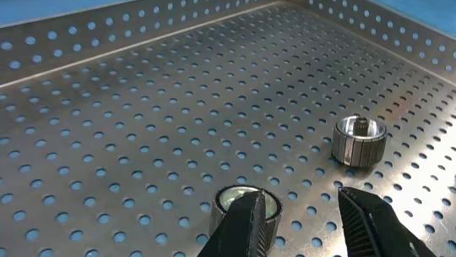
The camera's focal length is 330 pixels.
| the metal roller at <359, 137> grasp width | 1.4 inches |
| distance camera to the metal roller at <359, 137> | 8.8 inches |
